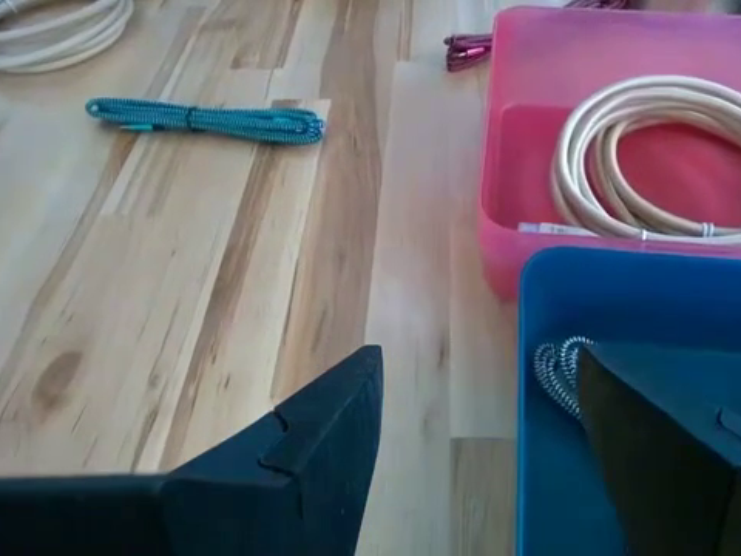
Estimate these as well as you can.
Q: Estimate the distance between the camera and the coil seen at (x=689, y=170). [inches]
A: Close to 13 inches.
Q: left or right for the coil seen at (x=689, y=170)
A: From what I can see, right.
